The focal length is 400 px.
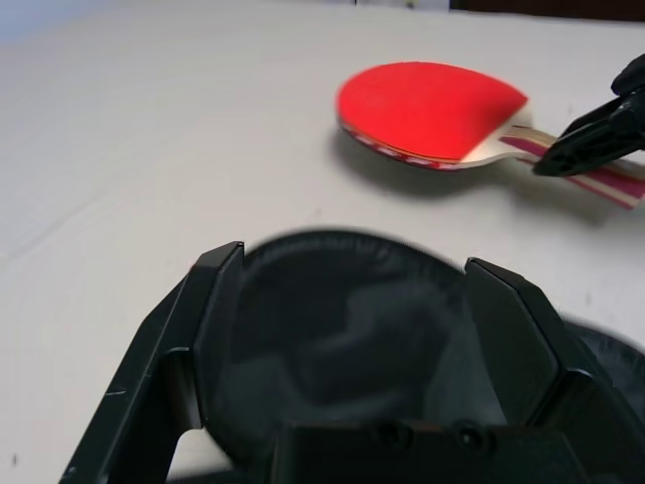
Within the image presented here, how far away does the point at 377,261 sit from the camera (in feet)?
0.921

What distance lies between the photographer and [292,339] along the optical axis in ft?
0.813

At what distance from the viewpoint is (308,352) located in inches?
9.48

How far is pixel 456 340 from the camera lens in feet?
0.777

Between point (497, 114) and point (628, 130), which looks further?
point (497, 114)

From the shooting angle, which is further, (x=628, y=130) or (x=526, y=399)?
(x=628, y=130)

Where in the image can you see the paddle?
(429, 110)

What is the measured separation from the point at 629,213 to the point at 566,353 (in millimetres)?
282

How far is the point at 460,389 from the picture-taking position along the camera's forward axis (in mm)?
216

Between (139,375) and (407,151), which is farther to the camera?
(407,151)

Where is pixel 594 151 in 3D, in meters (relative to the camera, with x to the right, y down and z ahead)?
(0.185, -0.063, 0.269)

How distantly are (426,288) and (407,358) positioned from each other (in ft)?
0.170

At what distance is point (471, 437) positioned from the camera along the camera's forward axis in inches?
2.41

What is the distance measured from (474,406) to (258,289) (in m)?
0.149

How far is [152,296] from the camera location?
0.283 meters

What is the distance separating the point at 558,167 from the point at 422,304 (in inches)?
5.74

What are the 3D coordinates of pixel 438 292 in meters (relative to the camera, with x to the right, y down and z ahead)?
(0.076, 0.032, 0.260)

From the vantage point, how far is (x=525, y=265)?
27.8 cm
